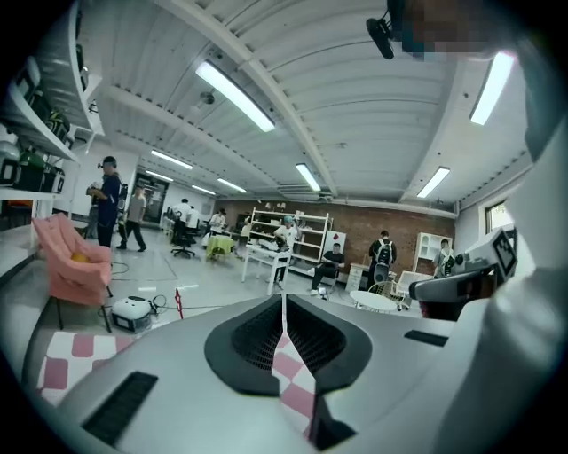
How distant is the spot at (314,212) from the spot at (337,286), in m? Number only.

2.53

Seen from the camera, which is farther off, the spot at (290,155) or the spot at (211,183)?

spot at (211,183)

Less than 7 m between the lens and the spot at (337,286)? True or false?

true

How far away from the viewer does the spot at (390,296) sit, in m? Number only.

2.53

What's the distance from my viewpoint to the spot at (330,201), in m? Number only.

4.17

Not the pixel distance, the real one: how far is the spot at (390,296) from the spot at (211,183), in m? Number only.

7.22

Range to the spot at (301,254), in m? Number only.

4.49

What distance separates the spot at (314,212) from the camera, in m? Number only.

4.60

